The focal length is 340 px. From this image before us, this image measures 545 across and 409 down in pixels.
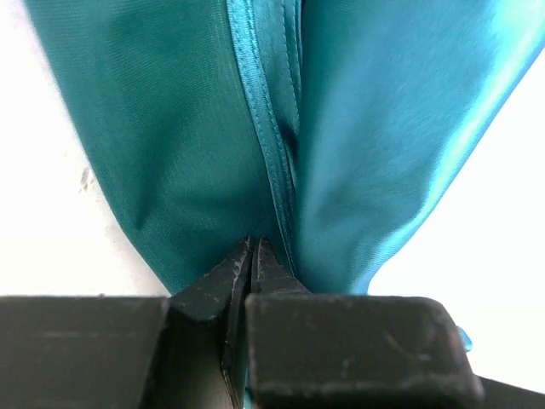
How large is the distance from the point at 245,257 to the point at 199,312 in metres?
0.04

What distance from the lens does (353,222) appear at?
4.84 inches

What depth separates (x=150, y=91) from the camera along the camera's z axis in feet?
0.33

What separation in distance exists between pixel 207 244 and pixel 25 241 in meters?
0.06

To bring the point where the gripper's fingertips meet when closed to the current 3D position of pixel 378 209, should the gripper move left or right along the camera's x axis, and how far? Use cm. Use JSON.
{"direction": "right", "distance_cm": 4.6}

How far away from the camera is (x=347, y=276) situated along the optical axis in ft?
0.43

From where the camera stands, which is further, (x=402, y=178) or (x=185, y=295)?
(x=402, y=178)

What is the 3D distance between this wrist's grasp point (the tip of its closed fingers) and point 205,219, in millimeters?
36

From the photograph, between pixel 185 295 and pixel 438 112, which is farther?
pixel 438 112

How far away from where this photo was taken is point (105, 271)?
0.394 ft

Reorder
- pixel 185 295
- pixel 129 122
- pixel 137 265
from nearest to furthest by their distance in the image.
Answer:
1. pixel 185 295
2. pixel 129 122
3. pixel 137 265

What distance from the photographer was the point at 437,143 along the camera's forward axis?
0.12m

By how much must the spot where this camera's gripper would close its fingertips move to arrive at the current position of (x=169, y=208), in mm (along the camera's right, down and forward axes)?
(-28, -17, -34)

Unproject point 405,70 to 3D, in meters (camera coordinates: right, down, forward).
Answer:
(0.045, -0.045, 0.108)

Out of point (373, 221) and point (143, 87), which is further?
point (373, 221)

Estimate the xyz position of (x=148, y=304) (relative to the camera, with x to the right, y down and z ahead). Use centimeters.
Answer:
(-1.5, 1.2, 4.2)

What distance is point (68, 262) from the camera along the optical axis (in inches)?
4.40

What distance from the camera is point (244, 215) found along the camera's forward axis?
0.406ft

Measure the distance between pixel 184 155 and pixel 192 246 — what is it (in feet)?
0.11

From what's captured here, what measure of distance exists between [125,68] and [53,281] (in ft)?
0.24

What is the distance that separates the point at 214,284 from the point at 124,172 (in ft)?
0.16

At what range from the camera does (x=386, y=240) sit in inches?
4.86

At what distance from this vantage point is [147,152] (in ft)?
0.35

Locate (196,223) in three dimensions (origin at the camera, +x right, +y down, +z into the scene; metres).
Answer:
(-0.025, 0.006, 0.120)

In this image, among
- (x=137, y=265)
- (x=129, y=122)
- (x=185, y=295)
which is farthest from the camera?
(x=137, y=265)

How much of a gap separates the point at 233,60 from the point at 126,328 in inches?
3.48
